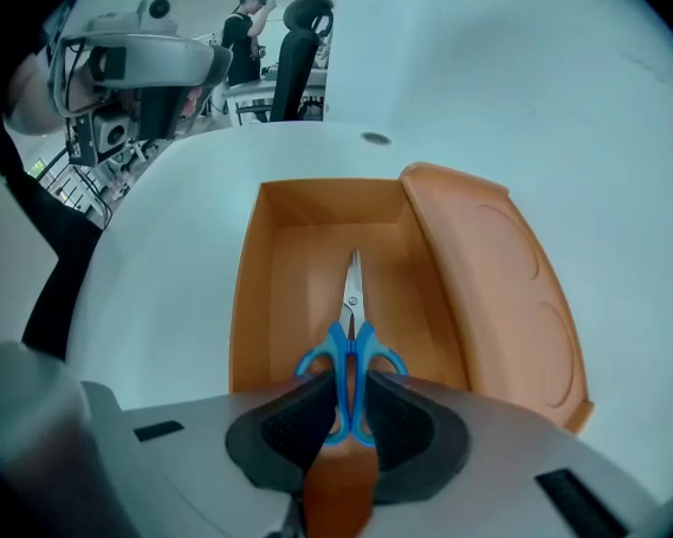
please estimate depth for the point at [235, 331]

Its depth is about 9.3 centimeters.

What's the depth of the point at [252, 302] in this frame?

I'd say 12.0 centimeters.

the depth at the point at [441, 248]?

It's 11.3 centimeters away.

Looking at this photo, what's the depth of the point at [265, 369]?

12.2 centimeters, roughly.

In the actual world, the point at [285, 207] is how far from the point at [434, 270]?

Best guess: 14.6 centimeters.

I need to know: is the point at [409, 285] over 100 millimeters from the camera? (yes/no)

Yes

